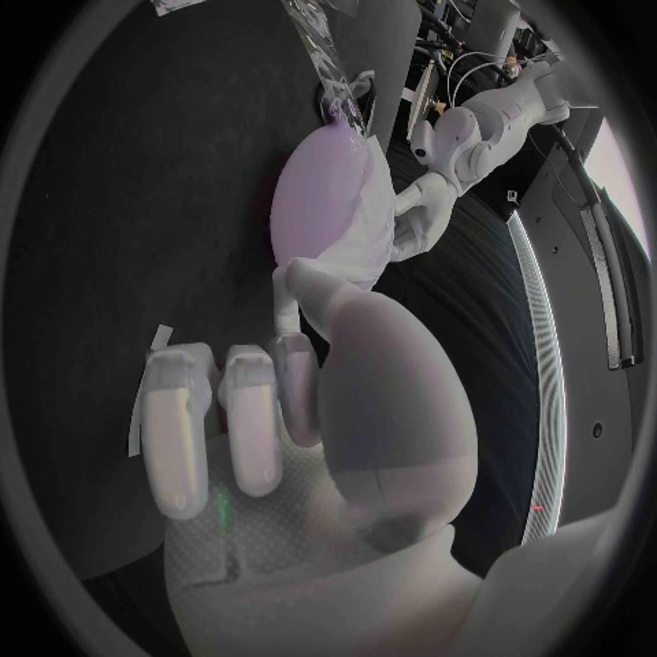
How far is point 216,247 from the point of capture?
167 mm

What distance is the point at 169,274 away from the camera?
0.127m

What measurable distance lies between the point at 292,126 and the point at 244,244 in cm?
13.0

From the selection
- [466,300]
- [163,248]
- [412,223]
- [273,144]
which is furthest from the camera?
[466,300]

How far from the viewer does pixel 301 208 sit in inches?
6.20

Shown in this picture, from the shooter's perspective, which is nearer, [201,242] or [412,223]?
[201,242]

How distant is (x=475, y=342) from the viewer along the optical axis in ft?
2.548

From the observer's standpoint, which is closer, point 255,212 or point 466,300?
point 255,212

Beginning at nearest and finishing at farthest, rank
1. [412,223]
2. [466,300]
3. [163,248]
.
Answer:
[163,248]
[412,223]
[466,300]

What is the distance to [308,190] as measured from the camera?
151 mm

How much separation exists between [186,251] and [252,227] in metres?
0.087

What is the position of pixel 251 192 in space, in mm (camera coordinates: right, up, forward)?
(-80, 120, 173)

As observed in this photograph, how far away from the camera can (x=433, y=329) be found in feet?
2.593

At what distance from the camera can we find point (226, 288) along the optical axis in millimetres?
209

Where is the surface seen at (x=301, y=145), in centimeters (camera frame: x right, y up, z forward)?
(-2.2, 14.7, 15.1)

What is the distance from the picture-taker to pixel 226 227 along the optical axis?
167mm

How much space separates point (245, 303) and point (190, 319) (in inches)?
3.72

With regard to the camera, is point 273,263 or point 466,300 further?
point 466,300

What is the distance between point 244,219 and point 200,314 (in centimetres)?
10.0

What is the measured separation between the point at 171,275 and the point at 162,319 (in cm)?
3.7

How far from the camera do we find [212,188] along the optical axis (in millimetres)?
130

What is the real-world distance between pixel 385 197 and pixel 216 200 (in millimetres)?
160

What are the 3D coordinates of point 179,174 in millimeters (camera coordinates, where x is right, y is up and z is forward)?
(-111, 94, 97)
